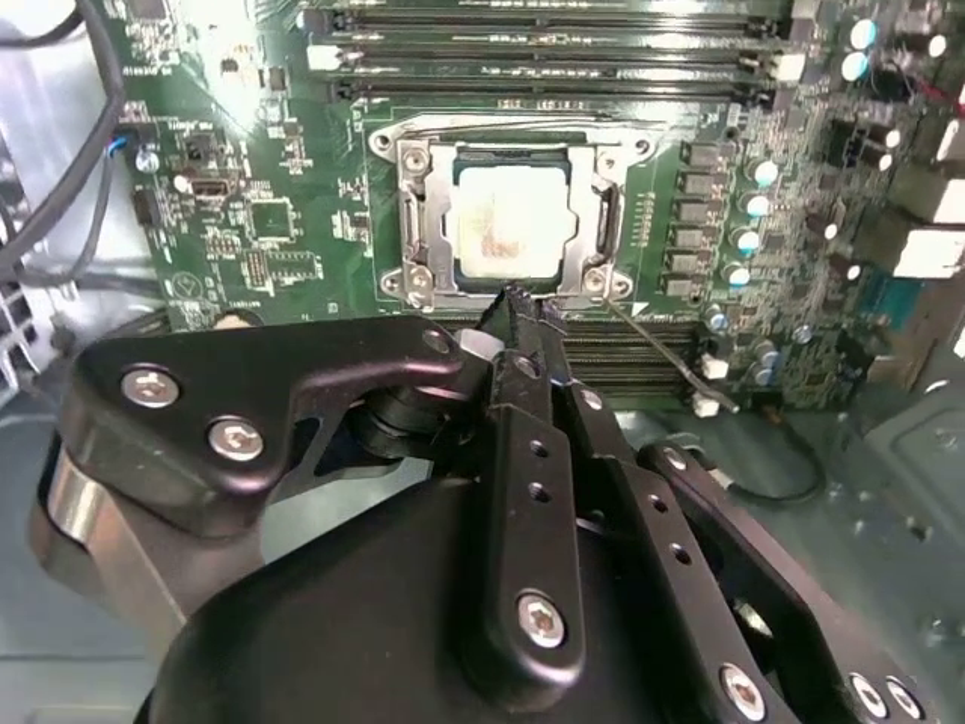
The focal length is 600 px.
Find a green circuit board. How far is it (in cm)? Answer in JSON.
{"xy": [269, 106], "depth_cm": 20.9}
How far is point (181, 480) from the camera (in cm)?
6.4
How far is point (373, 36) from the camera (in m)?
0.195
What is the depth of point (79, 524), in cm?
7.1
